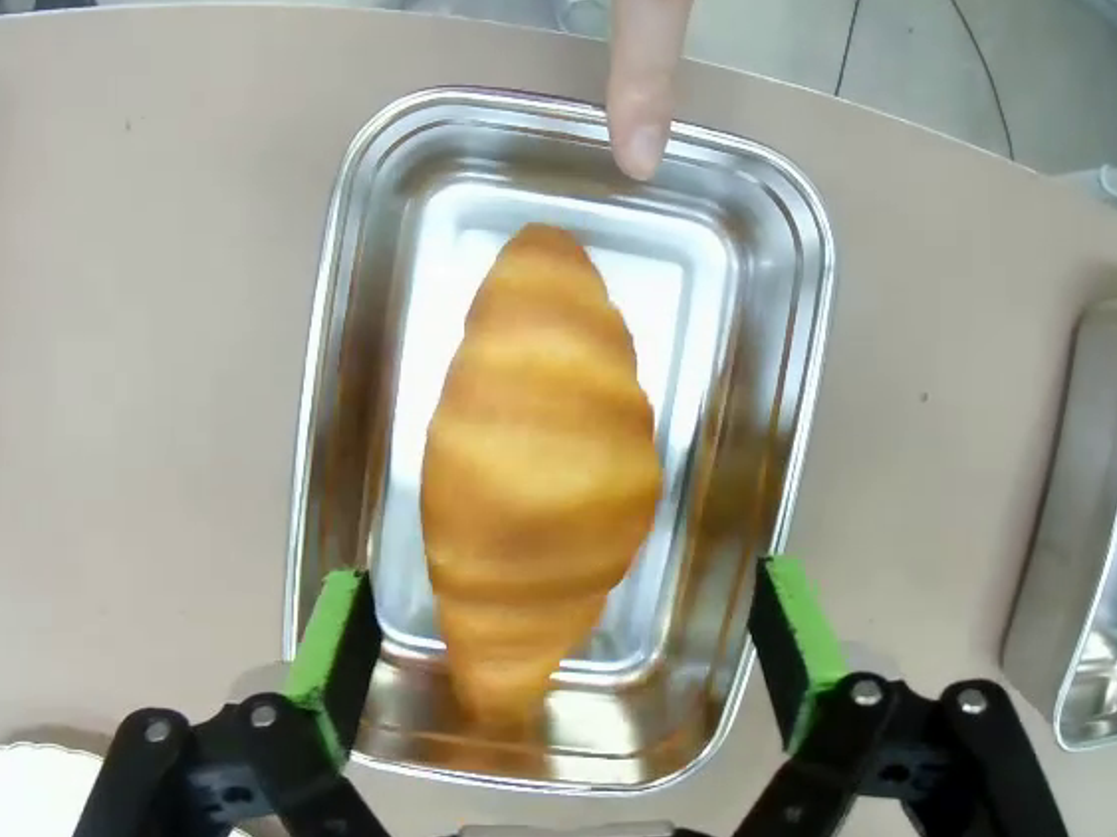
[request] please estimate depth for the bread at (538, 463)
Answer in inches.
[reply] 6.8
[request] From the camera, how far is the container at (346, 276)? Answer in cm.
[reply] 17.2
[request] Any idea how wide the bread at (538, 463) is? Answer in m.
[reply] 0.063
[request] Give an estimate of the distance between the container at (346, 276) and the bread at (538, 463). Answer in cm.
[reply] 6.6
